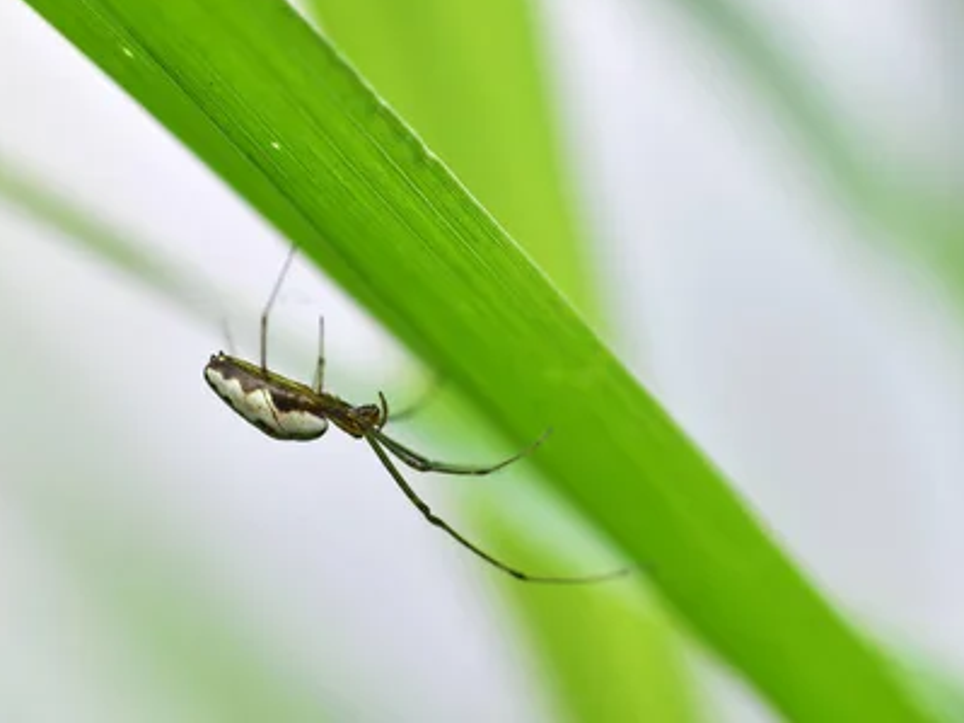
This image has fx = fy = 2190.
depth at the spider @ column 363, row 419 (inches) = 3.7
